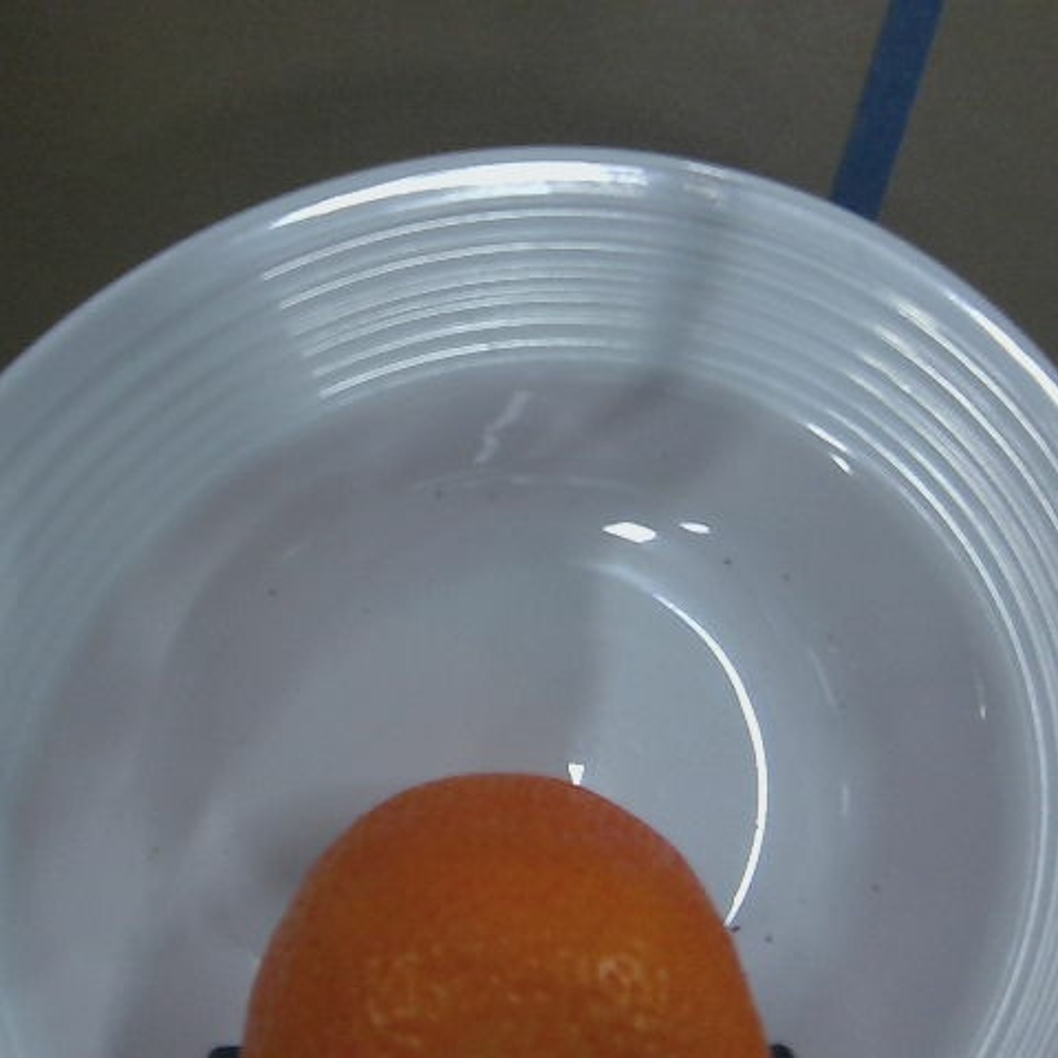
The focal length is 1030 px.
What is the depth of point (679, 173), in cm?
13.6
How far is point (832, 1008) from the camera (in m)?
0.178
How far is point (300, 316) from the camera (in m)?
0.134
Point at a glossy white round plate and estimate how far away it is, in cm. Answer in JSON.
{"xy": [627, 474], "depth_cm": 16.2}
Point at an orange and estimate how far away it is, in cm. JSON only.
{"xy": [494, 915], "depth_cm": 12.1}
